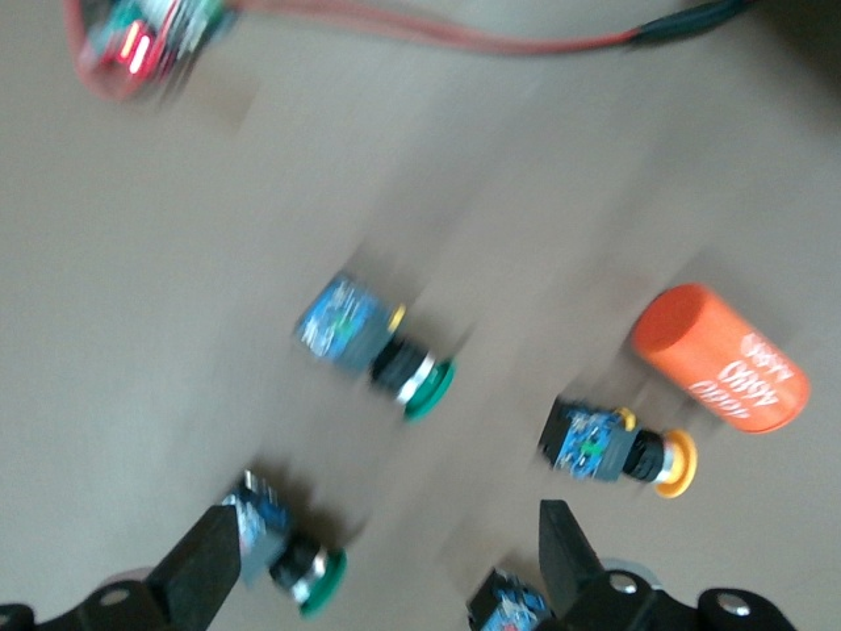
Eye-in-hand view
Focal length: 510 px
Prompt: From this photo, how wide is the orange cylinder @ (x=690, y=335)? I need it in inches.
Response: The orange cylinder @ (x=690, y=335): about 1.8 in.

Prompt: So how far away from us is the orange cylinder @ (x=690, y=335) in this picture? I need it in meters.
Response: Maybe 0.247 m.

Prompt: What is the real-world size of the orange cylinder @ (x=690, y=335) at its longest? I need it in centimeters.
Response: It's 9.1 cm long.

